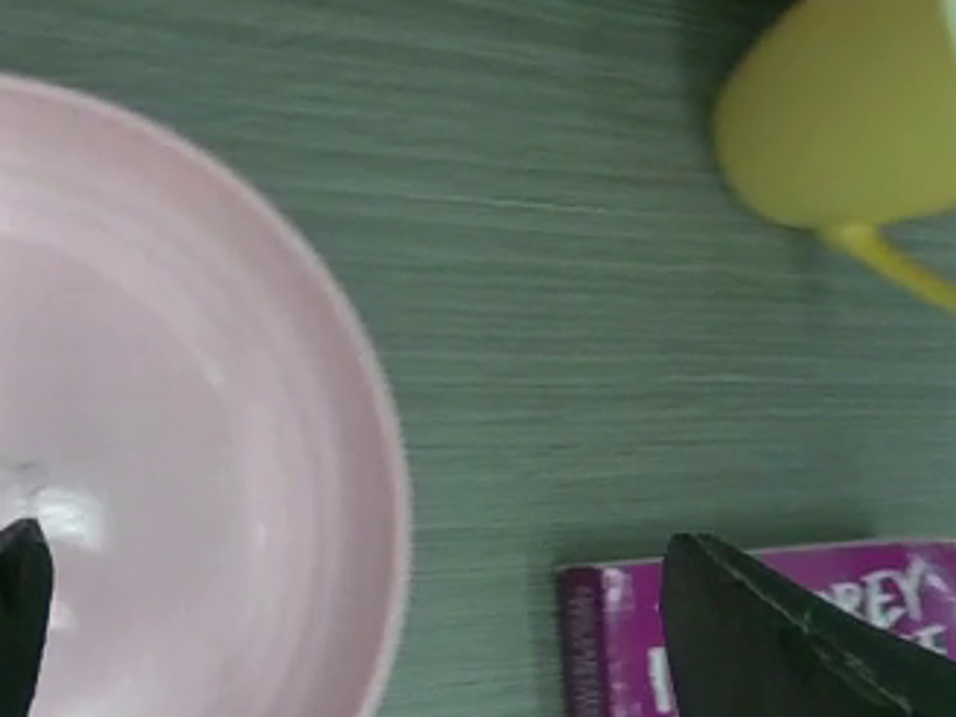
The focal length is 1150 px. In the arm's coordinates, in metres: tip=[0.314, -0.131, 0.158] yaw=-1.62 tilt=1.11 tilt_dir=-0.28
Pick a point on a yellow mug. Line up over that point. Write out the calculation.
Yellow mug: at (948, 65)
Spot straight below the gripper: (131, 582)
Error right in the picture ~ 0.178 m
Error up in the picture ~ 0.126 m
Picture right, in the arm's axes = (cos(yaw), sin(yaw)) = (cos(-1.62), sin(-1.62)) = (-0.049, -0.999)
Picture up, in the arm's axes = (-sin(yaw), cos(yaw)) = (0.999, -0.049)
Move = error right * picture right + error up * picture up = 0.178 * (-0.049, -0.999) + 0.126 * (0.999, -0.049) = (0.117, -0.184) m
Goal = tip + move = (0.314, -0.131) + (0.117, -0.184) = (0.431, -0.315) m
Length of the move = sqrt(0.117**2 + (-0.184)**2) = 0.218 m
Lined up before moving (within 0.02 m)? 0.218 >= 0.02, so no
